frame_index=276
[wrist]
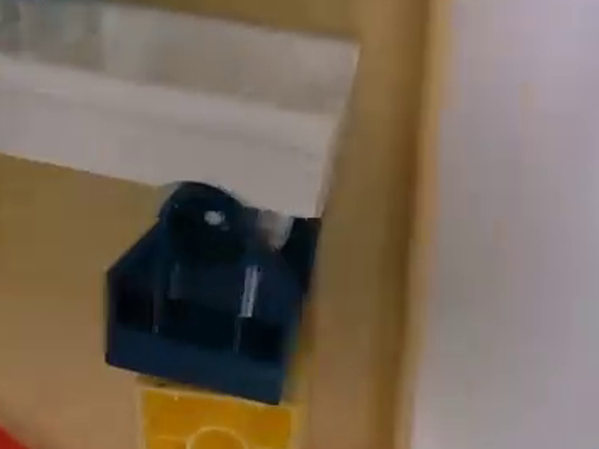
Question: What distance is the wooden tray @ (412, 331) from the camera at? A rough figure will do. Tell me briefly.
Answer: The depth is 14 centimeters.

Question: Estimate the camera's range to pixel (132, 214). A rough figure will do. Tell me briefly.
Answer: It's 14 centimeters away.

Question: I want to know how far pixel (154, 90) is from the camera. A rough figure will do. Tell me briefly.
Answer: Roughly 9 centimeters.

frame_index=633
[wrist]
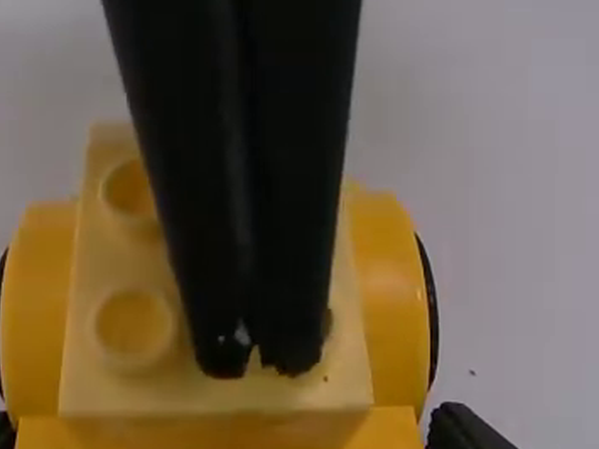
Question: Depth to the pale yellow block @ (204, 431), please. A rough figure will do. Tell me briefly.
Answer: Maybe 7 centimeters.

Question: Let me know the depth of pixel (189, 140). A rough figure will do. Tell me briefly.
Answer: Roughly 5 centimeters from the viewpoint.

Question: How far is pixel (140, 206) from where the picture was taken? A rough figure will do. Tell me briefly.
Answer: Looks like 8 centimeters.

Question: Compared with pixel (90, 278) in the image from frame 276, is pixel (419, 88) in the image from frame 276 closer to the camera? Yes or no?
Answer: Yes.

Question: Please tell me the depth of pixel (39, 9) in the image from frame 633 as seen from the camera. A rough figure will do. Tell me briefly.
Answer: About 17 centimeters from the camera.

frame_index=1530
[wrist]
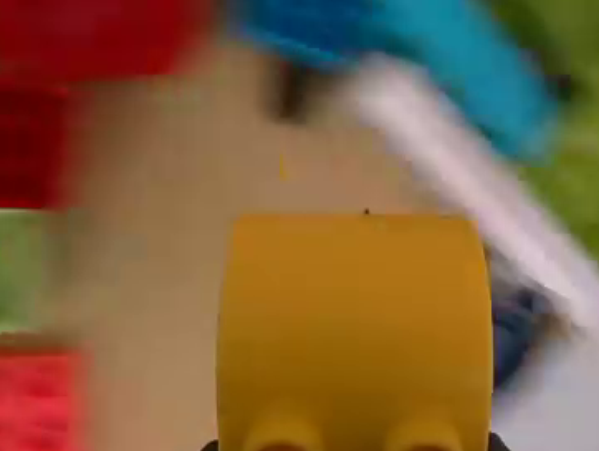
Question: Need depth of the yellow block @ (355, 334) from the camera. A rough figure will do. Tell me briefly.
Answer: 8 centimeters or so.

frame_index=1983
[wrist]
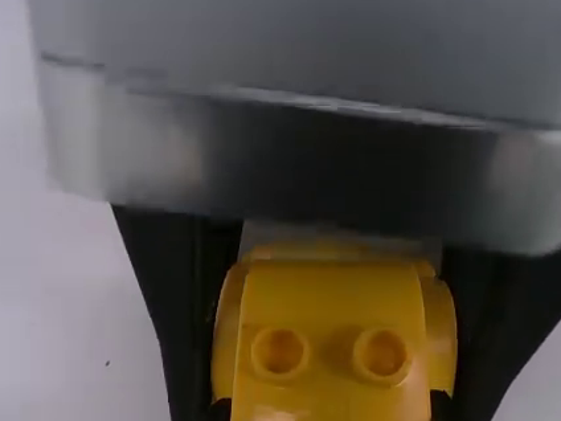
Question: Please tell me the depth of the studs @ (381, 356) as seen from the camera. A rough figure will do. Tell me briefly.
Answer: Close to 8 centimeters.

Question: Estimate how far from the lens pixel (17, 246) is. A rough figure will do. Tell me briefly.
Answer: The depth is 17 centimeters.

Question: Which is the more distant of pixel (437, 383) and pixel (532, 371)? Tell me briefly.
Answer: I'd go with pixel (532, 371).

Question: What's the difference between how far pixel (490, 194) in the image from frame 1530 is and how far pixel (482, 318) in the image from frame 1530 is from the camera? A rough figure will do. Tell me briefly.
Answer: It's 10 centimeters farther away.

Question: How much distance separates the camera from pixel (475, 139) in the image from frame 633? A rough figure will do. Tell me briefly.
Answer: Roughly 15 centimeters from the viewpoint.

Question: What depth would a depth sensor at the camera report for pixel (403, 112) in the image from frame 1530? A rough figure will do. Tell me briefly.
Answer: Roughly 17 centimeters.

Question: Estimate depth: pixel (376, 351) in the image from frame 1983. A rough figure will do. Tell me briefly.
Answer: Looks like 8 centimeters.

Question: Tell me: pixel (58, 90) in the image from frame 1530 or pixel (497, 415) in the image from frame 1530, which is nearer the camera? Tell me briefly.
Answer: Pixel (58, 90) in the image from frame 1530 sits closer.

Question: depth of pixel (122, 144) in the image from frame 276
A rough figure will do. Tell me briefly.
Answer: It's about 9 centimeters away.

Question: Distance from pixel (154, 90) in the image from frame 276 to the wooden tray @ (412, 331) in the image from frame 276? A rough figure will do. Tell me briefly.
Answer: Close to 8 centimeters.

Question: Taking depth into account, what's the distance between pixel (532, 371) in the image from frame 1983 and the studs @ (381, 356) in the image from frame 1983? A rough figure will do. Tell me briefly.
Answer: Approximately 9 centimeters.

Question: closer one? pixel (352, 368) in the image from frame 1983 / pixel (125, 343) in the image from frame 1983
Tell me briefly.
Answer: Pixel (352, 368) in the image from frame 1983 is nearer the lens.

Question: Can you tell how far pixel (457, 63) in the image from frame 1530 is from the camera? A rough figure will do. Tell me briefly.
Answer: Maybe 18 centimeters.

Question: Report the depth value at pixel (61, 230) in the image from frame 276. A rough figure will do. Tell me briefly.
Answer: The depth is 14 centimeters.

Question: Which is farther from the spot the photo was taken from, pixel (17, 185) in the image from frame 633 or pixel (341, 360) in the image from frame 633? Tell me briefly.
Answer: Pixel (17, 185) in the image from frame 633 is the farther one.

